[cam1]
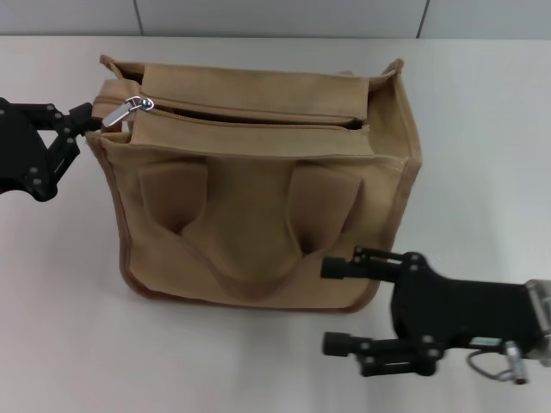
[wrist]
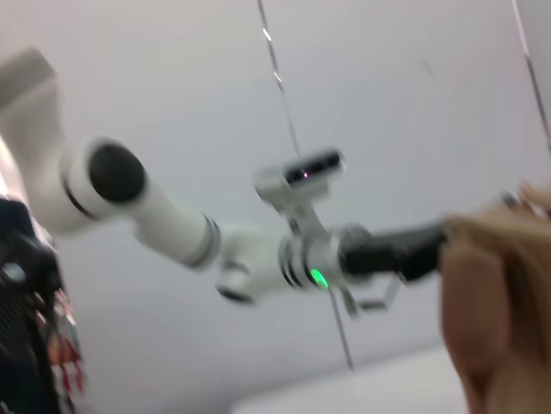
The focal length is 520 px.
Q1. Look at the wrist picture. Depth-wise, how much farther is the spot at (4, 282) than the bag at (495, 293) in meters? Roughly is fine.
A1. 1.06

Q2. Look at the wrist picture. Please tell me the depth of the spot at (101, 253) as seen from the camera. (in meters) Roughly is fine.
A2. 0.79

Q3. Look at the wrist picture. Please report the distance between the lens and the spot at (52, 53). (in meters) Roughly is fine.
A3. 0.78

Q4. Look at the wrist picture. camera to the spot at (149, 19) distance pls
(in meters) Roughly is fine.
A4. 0.79

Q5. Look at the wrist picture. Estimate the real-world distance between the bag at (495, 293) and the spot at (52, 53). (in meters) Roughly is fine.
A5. 0.73

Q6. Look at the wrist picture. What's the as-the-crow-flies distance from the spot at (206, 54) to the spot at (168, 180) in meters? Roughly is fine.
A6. 0.20

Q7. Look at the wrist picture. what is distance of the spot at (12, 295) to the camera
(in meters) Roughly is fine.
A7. 1.36

